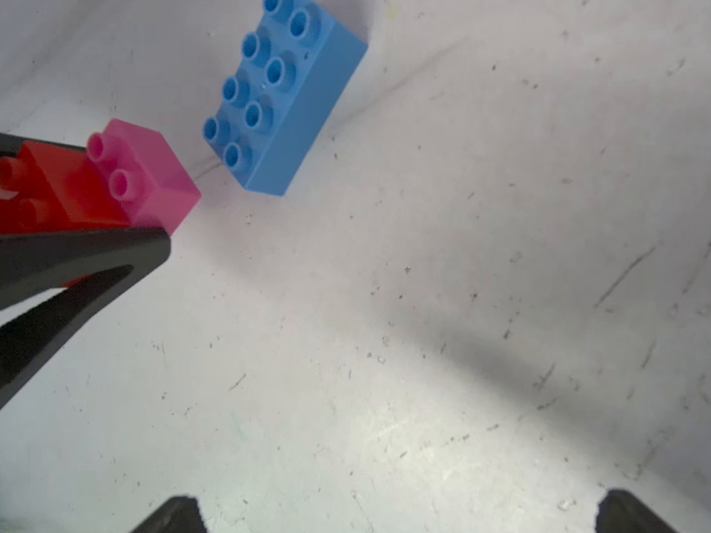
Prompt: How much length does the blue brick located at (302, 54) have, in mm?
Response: 61 mm

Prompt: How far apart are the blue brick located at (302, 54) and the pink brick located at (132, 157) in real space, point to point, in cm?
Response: 6.3 cm

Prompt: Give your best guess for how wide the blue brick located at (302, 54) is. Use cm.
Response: 3.7 cm

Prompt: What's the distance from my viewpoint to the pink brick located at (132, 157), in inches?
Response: 5.4 in

